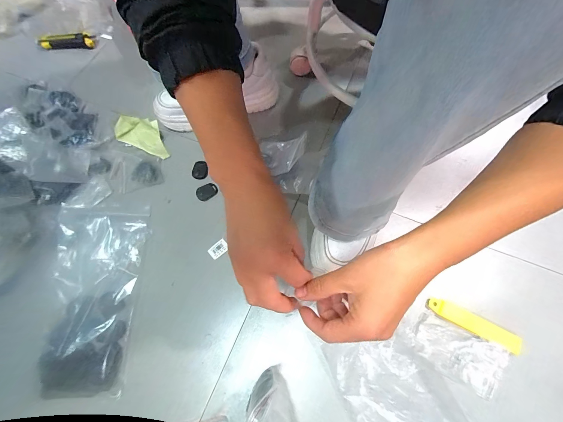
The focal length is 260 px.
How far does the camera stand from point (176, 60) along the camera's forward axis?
20.7 cm

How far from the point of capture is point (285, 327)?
40.2 centimetres

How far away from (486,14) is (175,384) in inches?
19.14

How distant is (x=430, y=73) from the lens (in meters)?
0.143

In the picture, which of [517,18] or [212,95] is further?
[212,95]

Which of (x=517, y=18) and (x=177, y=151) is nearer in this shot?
(x=517, y=18)

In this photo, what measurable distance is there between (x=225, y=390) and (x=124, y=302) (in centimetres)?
20.6

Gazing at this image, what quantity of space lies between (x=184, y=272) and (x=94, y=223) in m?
0.179

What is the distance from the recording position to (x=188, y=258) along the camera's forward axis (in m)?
0.442

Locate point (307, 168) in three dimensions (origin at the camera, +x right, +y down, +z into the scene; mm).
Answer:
(44, -72, 438)

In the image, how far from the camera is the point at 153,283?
423mm

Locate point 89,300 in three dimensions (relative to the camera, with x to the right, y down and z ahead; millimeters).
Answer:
(-297, 140, 402)

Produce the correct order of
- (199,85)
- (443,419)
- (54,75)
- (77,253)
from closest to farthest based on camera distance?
(199,85)
(443,419)
(77,253)
(54,75)

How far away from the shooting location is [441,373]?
36.7 cm

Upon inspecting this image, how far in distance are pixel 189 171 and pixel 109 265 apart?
213 mm

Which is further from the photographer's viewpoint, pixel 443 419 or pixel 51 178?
pixel 51 178

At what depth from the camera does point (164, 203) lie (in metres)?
0.476

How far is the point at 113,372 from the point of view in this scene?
369mm

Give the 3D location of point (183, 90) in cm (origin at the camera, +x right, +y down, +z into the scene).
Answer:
(-8.3, -10.2, 21.9)

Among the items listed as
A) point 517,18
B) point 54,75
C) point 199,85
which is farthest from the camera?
point 54,75

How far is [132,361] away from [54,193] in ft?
1.048

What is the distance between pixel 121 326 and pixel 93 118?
17.09 inches

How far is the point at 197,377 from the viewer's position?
1.240ft
